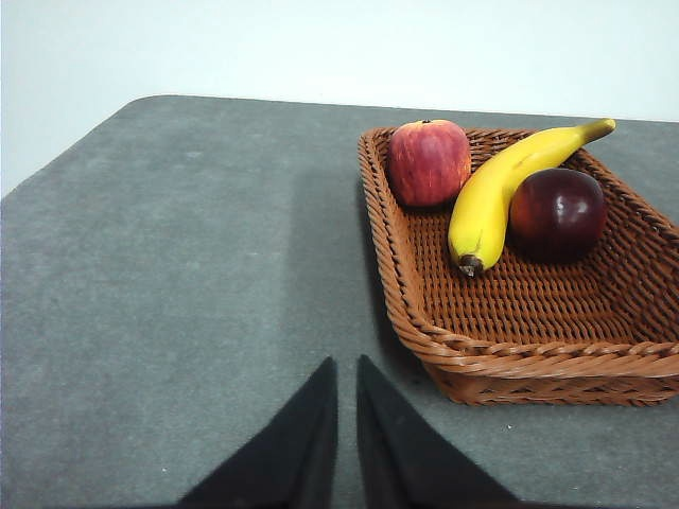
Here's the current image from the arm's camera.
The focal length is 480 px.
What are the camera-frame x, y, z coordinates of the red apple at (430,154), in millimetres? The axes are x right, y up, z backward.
62, 76, -364
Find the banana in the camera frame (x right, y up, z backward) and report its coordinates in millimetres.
86, 18, -320
